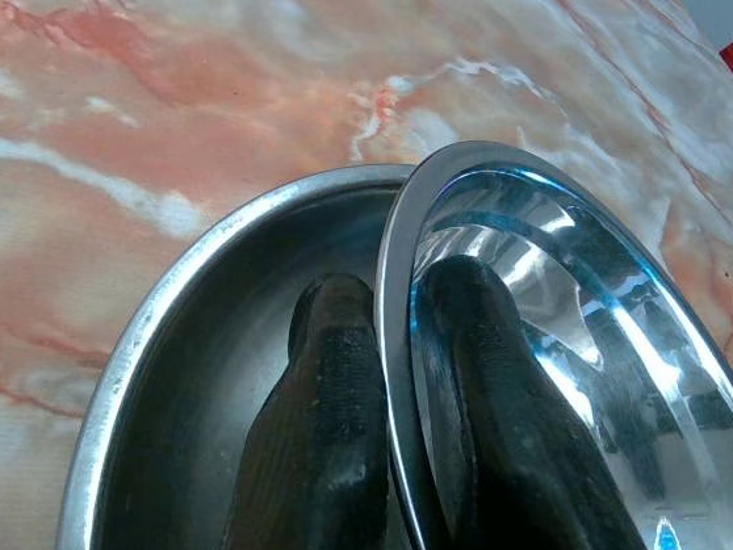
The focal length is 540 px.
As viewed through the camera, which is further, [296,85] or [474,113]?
[474,113]

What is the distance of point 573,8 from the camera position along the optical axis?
412 mm

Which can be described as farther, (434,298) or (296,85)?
(296,85)

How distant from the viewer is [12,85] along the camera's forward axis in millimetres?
156

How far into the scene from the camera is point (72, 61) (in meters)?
0.171

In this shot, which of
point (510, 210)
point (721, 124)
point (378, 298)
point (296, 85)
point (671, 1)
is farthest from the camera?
point (671, 1)

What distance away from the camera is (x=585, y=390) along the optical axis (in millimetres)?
174

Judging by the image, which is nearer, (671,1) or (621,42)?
(621,42)

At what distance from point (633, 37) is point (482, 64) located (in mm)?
232

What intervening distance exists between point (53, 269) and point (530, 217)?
13.1 cm

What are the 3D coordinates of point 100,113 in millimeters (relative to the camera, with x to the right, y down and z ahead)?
(-83, -50, 165)

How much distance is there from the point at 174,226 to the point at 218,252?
0.037 meters

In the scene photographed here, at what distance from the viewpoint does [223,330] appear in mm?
126

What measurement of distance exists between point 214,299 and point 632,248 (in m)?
0.128

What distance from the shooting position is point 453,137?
0.240m

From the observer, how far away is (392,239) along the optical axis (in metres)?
0.092

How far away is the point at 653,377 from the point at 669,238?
0.447ft

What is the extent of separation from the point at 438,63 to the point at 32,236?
0.208 metres

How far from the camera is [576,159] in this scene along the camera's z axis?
0.280m

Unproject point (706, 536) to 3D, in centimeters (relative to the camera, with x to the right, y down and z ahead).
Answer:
(9.8, 7.6, 15.4)

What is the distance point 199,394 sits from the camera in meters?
0.117

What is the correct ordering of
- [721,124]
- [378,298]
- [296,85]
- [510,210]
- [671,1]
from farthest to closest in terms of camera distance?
[671,1], [721,124], [296,85], [510,210], [378,298]

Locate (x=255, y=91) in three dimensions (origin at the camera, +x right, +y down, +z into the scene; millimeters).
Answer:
(-42, -70, 201)
